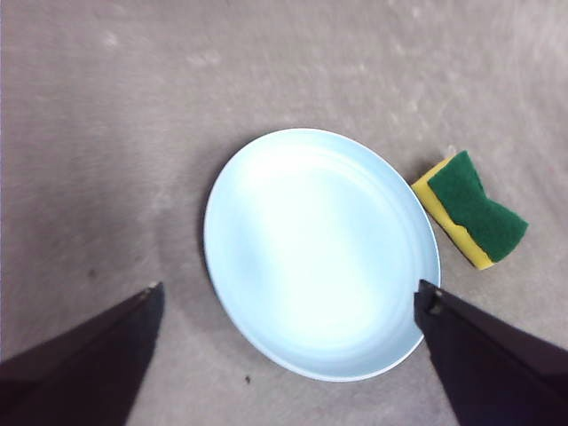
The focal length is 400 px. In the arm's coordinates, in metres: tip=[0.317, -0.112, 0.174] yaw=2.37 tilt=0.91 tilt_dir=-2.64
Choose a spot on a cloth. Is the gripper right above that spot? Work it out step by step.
Cloth: at (475, 214)
Where the gripper would land: (205, 366)
Gap right in the image ~ 0.233 m
Gap up in the image ~ 0.140 m
Image right, in the arm's axes = (cos(yaw), sin(yaw)) = (cos(2.37), sin(2.37)) = (-0.717, 0.697)
Image up, in the arm's axes = (-sin(yaw), cos(yaw)) = (-0.697, -0.717)
Move = gap right * image right + gap up * image up = 0.233 * (-0.717, 0.697) + 0.140 * (-0.697, -0.717) = (-0.265, 0.062) m
Goal = tip + move = (0.317, -0.112) + (-0.265, 0.062) = (0.052, -0.050) m
Distance to move = sqrt((-0.265)**2 + 0.062**2) = 0.272 m
Lined up (within 0.02 m)? 0.272 >= 0.02, so no
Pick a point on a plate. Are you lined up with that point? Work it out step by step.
Plate: at (319, 249)
Where the gripper would land: (205, 366)
Gap right in the image ~ 0.083 m
Gap up in the image ~ 0.091 m
Image right, in the arm's axes = (cos(yaw), sin(yaw)) = (cos(2.37), sin(2.37)) = (-0.717, 0.697)
Image up, in the arm's axes = (-sin(yaw), cos(yaw)) = (-0.697, -0.717)
Move = gap right * image right + gap up * image up = 0.083 * (-0.717, 0.697) + 0.091 * (-0.697, -0.717) = (-0.123, -0.007) m
Goal = tip + move = (0.317, -0.112) + (-0.123, -0.007) = (0.194, -0.119) m
Distance to move = sqrt((-0.123)**2 + (-0.007)**2) = 0.123 m
Lined up (within 0.02 m)? 0.123 >= 0.02, so no
